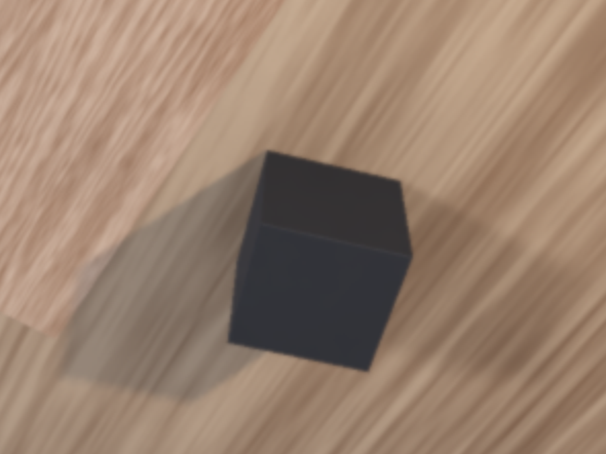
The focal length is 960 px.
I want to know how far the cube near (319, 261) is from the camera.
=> About 281 millimeters.
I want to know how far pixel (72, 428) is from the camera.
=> About 380 millimeters.
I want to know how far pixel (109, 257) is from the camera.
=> About 336 millimeters.
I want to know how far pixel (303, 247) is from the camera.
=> About 279 millimeters.
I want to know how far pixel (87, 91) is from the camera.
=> About 302 millimeters.
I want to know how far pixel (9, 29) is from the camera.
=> About 291 millimeters.
